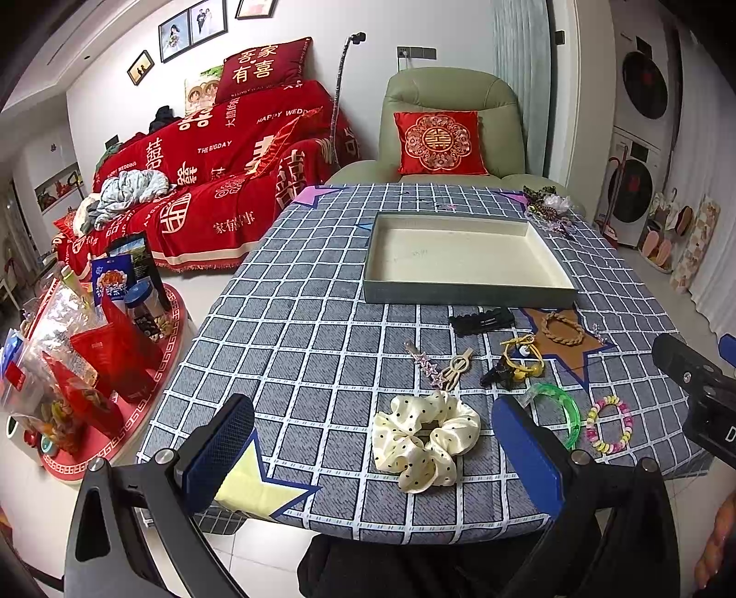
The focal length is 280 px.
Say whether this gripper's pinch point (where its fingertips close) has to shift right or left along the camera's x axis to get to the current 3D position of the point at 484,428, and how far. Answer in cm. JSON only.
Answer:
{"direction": "right", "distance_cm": 10.3}

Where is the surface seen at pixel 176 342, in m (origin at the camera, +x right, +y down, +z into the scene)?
(-0.512, 0.073, 0.617)

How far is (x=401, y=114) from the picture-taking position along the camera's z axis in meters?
1.16

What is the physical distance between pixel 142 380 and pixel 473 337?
0.67m

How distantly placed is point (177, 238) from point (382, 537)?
5.415 ft

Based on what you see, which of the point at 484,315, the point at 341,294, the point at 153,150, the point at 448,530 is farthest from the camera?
the point at 153,150

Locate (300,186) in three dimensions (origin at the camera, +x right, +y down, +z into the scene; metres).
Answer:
(-0.300, -0.544, 1.094)

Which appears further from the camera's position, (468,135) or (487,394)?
(468,135)

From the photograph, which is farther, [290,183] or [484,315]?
[290,183]

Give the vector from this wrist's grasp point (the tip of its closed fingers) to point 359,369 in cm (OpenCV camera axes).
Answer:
(-1.1, 2.2, 15.8)

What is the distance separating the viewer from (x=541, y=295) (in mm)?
320

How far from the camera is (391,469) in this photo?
0.18m

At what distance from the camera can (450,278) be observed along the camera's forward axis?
386mm

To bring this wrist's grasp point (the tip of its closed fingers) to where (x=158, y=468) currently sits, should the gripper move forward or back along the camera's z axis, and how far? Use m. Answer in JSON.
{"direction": "back", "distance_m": 0.076}

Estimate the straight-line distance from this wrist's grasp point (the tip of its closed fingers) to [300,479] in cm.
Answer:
13.9

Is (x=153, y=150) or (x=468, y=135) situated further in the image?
(x=153, y=150)

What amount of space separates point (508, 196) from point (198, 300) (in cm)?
145.6

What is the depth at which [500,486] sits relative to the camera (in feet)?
0.61

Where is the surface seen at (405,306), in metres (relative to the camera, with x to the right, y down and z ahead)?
(0.043, -0.011, 0.353)

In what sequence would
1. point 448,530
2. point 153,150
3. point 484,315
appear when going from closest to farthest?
1. point 448,530
2. point 484,315
3. point 153,150

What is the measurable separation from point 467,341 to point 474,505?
0.18m

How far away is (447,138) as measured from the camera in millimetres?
1093

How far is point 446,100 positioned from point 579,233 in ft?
3.71

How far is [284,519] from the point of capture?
0.18 m

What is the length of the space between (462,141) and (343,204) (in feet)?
2.86

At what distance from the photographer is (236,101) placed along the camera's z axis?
1.32 meters

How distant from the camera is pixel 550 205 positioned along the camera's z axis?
1.790ft
